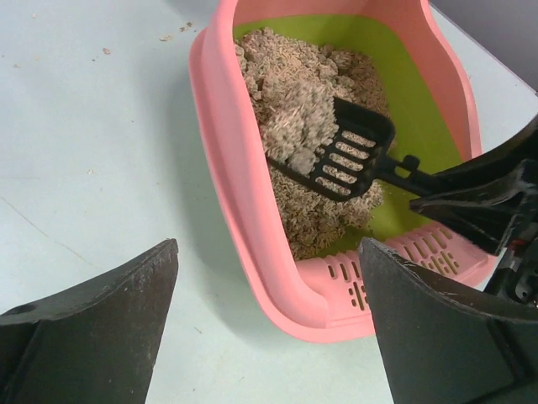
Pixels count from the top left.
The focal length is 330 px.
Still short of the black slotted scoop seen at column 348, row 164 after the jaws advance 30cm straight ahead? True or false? False.
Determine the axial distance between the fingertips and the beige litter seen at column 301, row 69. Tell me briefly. Approx. 31.2cm.
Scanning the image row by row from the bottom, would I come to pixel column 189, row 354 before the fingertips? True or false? True.
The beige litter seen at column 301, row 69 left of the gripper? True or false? False.
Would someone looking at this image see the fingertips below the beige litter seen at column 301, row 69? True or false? True.
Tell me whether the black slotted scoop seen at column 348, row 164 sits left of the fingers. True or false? False.
